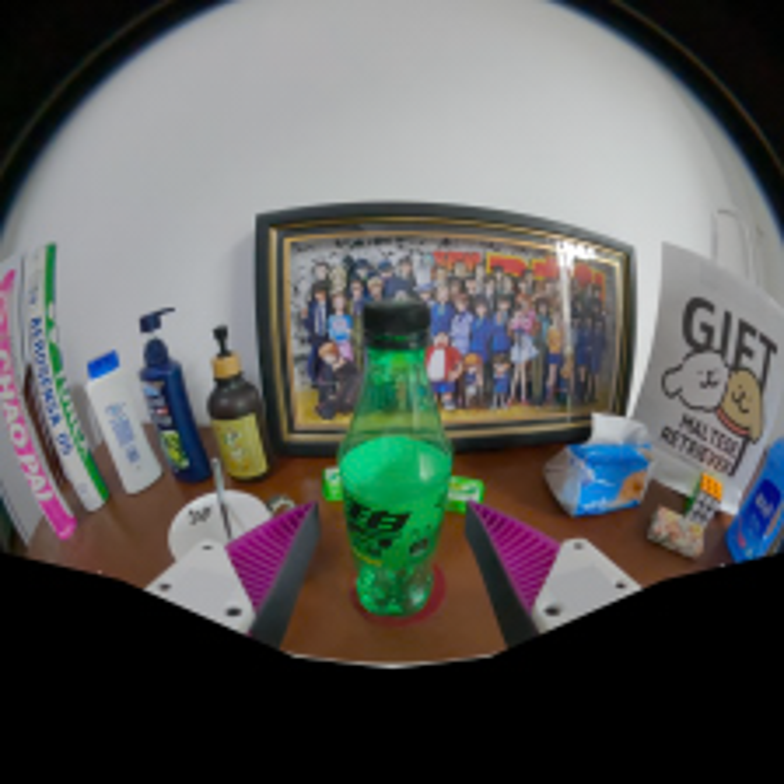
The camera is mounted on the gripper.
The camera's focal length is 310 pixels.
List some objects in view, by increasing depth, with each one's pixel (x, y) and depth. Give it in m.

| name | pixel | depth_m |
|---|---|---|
| green plastic bottle | [393, 453] | 0.143 |
| white round dish | [201, 519] | 0.215 |
| red round coaster | [435, 600] | 0.231 |
| blue tissue pack | [586, 477] | 0.290 |
| dark blue pump bottle | [162, 383] | 0.299 |
| brown pump bottle | [236, 407] | 0.334 |
| green small box | [463, 488] | 0.344 |
| green small box | [330, 481] | 0.359 |
| framed anime picture | [530, 316] | 0.411 |

